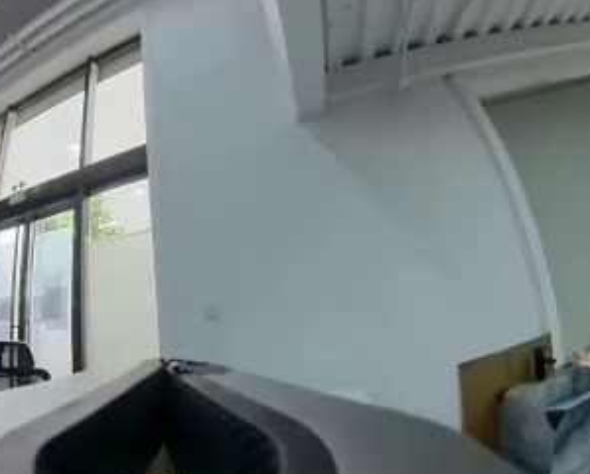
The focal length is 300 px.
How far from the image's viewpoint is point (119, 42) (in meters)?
2.923

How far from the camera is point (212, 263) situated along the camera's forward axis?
1.889 meters

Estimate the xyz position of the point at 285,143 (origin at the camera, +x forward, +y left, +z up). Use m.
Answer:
(2.046, 0.044, 0.634)

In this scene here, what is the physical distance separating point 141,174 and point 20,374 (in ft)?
6.472

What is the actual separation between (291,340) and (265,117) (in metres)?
1.502

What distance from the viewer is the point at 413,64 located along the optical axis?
198.7 centimetres

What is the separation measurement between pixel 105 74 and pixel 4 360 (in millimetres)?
3556

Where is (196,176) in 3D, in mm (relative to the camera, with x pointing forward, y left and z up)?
(2038, 683, 434)

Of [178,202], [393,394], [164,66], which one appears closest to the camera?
[393,394]

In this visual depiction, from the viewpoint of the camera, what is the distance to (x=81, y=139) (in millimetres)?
2579

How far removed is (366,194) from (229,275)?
970 mm

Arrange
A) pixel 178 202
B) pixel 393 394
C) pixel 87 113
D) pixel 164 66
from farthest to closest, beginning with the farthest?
1. pixel 87 113
2. pixel 164 66
3. pixel 178 202
4. pixel 393 394

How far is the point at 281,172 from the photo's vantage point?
1.995 metres

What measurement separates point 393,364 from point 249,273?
968 mm

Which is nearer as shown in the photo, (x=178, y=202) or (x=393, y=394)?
(x=393, y=394)

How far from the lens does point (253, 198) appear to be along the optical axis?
77.48 inches

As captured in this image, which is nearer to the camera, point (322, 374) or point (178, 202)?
point (322, 374)

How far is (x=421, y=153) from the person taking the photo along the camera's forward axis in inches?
77.38

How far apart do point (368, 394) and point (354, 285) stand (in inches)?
23.63

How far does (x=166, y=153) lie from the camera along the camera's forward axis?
210.4 centimetres

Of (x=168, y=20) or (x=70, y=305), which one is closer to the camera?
(x=70, y=305)

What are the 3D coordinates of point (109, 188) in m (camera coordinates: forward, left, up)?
(2.469, 1.756, 0.468)

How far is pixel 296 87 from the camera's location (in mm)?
1747
